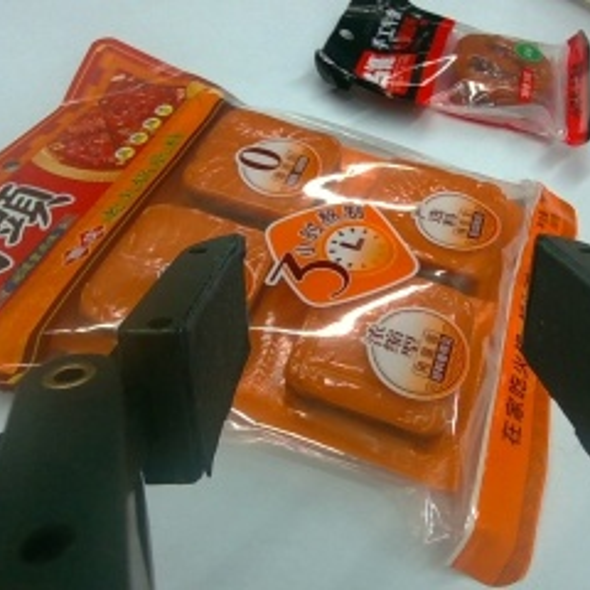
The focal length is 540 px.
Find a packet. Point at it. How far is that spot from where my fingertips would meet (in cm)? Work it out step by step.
Where the fingertips would meet: pixel (379, 272), depth ~ 10.8 cm
Packet: pixel (500, 79), depth ~ 28.9 cm
Forward = object depth - fingertip depth = 28.9 - 10.8 = 18.1 cm
Right of the fingertips ~ 7.3 cm
Down from the fingertips ~ -11.3 cm
Distance = sqrt(forward**2 + right**2 + down**2) = sqrt(18.1**2 + 7.3**2 + (-11.3)**2) = 22.6 cm
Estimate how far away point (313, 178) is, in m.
0.229
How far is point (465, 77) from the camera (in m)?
0.292
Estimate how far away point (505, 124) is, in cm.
29.5
